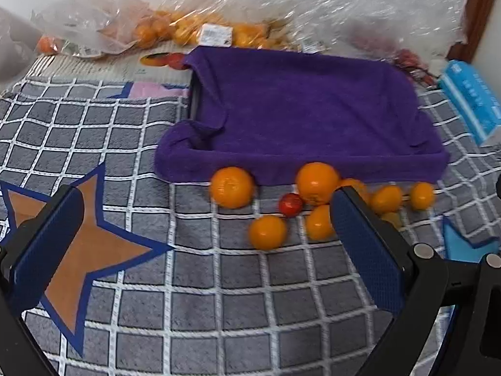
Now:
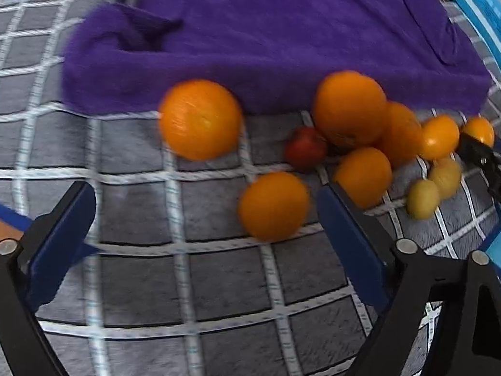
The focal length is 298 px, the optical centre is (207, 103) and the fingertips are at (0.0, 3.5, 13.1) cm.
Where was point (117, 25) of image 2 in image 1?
[188, 133]
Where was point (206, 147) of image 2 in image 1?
[234, 201]
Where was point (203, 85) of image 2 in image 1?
[233, 169]
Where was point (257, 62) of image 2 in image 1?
[266, 157]
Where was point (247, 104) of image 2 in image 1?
[259, 180]
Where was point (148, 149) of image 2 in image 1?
[202, 201]
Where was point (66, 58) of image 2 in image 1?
[157, 148]
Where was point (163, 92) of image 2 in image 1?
[212, 172]
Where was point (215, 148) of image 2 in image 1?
[238, 202]
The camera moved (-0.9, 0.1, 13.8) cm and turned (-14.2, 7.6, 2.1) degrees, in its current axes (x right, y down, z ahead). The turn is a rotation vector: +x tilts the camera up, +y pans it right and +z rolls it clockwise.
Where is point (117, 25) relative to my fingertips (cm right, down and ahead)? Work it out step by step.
Match in image 1: (188, 133)
Lens distortion: too large to triangulate
Depth ≈ 15.1 cm
Right of the camera ≈ -4.9 cm
Down from the camera ≈ -4.2 cm
From the fingertips = (right, down, depth) - fingertips = (-4.9, -4.2, 15.1) - (0.0, 3.5, 13.1) = (-4.9, -7.7, 2.0) cm
Between the fingers? no
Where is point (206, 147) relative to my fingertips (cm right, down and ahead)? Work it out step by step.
Match in image 1: (234, 201)
Lens distortion: too large to triangulate
Depth ≈ 13.9 cm
Right of the camera = (x - centre x) · depth / focal length = (206 - 207) · 13.9 / 298 = 0.0 cm
Down from the camera = (y - centre y) · depth / focal length = (147 - 103) · 13.9 / 298 = 2.1 cm
From the fingertips = (right, down, depth) - fingertips = (0.0, 2.1, 13.9) - (0.0, 3.5, 13.1) = (0.0, -1.4, 0.8) cm
Between the fingers? maybe
